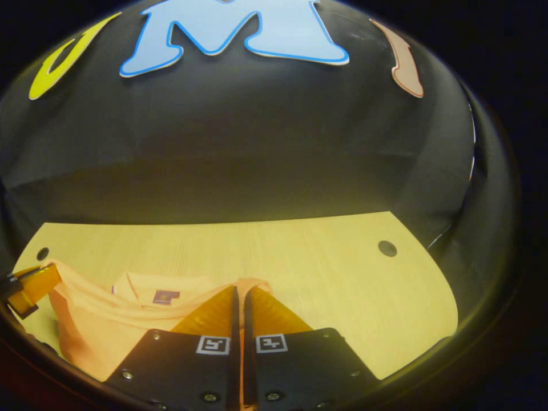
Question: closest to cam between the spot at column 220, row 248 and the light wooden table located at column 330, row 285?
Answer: light wooden table located at column 330, row 285

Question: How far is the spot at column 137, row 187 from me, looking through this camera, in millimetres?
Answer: 270

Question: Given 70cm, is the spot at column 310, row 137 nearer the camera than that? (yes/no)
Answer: yes

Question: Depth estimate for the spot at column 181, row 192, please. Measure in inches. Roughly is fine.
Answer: 12

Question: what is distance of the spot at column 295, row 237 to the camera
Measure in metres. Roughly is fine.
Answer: 0.37

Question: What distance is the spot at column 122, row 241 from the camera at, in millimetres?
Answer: 278

